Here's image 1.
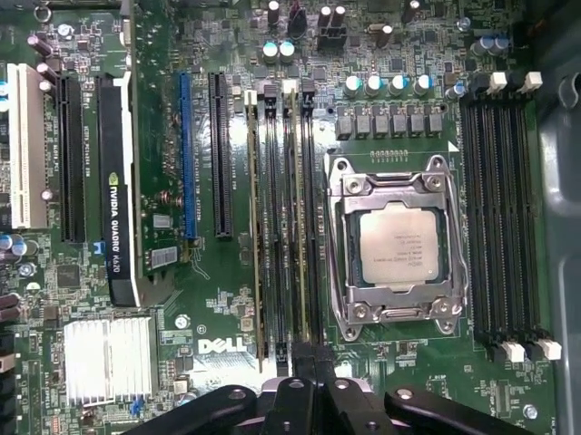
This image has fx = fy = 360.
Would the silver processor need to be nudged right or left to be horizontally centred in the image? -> left
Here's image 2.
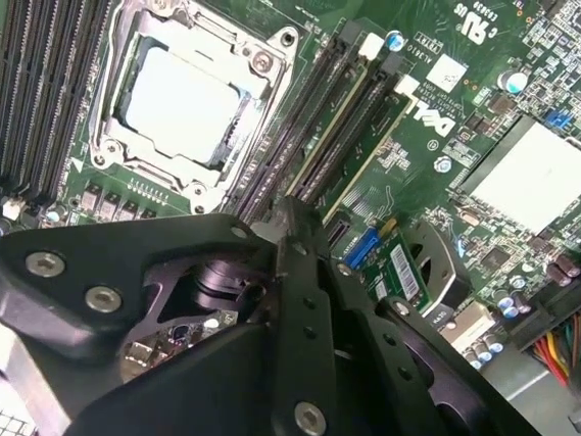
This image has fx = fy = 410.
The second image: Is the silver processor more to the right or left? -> left
